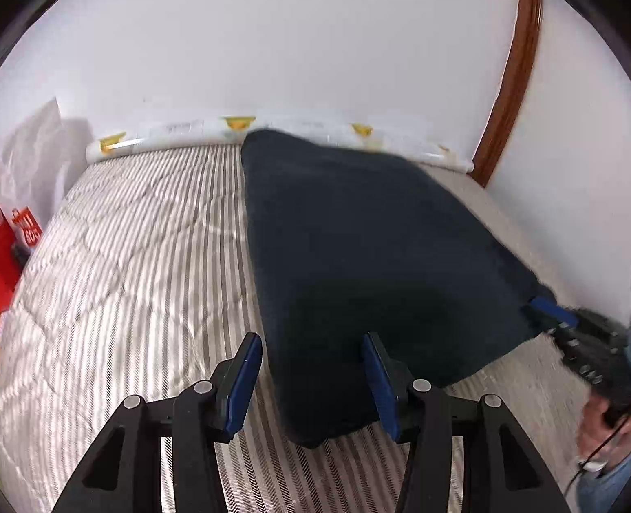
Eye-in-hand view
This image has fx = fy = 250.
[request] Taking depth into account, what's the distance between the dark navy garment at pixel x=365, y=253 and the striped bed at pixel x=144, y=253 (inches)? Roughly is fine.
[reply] A straight line from the dark navy garment at pixel x=365, y=253 to the striped bed at pixel x=144, y=253 would be 8 in long.
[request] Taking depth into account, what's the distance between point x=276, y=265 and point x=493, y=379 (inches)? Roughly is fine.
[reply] A straight line from point x=276, y=265 to point x=493, y=379 would be 8 in long.
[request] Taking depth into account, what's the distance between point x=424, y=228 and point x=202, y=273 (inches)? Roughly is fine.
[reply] A straight line from point x=424, y=228 to point x=202, y=273 would be 7 in long.
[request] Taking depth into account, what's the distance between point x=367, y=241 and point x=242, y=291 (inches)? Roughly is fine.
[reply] A straight line from point x=367, y=241 to point x=242, y=291 would be 4 in long.
